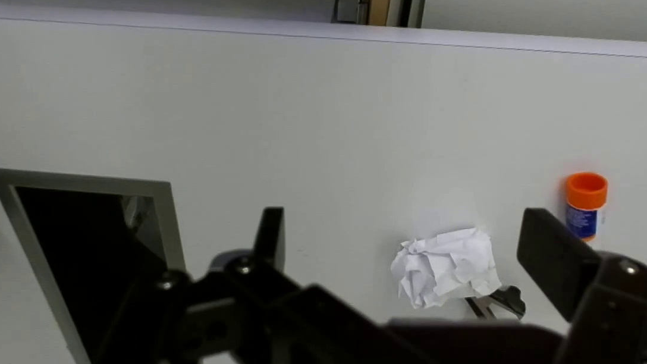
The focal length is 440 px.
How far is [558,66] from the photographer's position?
303 millimetres

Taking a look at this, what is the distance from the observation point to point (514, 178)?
35.6cm

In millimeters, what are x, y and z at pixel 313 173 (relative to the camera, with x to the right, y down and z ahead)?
(-9, -7, 365)

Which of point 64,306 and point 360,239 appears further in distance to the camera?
point 64,306

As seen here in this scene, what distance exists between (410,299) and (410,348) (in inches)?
14.88

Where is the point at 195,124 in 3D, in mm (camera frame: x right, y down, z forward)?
(-102, -46, 346)

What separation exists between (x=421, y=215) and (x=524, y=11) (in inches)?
8.41

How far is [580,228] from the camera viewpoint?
1.141 ft

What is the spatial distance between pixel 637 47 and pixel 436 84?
0.454 feet

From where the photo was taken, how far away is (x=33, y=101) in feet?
1.12

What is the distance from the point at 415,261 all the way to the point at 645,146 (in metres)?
0.20

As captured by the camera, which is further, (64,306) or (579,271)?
(64,306)

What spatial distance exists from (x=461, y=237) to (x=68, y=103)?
0.35 m

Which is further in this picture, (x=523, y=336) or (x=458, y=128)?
(x=458, y=128)

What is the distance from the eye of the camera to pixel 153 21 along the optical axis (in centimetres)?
30.9

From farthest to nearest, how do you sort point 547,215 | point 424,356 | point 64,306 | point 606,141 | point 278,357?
point 64,306 > point 606,141 > point 547,215 > point 278,357 > point 424,356

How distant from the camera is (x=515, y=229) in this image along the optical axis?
38.6cm

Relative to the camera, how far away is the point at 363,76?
31.5 cm

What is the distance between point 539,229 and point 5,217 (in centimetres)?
46.2

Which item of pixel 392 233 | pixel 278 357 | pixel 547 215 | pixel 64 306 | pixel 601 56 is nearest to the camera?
pixel 278 357

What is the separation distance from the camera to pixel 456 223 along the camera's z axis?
0.39m

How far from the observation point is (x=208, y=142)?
35.4 cm

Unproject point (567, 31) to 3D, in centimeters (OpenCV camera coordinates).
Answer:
(23.0, -14.2, 41.1)
